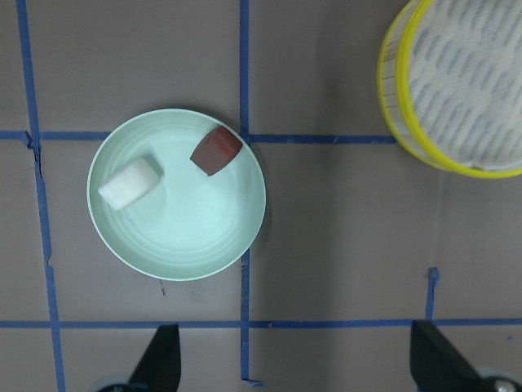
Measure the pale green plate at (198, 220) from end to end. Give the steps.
Real span ≈ 19.7 cm
Opposite edges: (87, 194), (265, 194)
Span in the image = 265 - 87 = 178 px
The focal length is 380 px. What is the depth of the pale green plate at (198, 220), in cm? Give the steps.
Distance = focal length · real span / span in the image = 380 · 19.7 / 178 = 42.1 cm
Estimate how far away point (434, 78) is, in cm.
40.8
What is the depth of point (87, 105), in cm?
42.7
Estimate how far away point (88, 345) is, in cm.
48.9
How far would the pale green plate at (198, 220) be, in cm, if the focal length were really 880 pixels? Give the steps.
Distance = focal length · real span / span in the image = 880 · 19.7 / 178 = 97.4 cm
